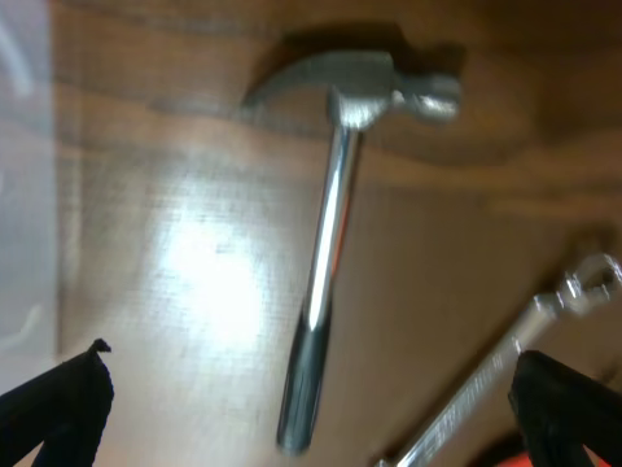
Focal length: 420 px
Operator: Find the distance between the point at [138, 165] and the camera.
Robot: 15.0 cm
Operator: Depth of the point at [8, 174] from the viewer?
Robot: 15.1 cm
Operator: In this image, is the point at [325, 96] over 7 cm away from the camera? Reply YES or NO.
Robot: YES
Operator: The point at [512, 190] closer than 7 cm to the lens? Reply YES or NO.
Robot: NO
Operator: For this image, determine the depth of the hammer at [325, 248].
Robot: 16.4 cm
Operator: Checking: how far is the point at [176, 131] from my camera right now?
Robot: 14.5 cm
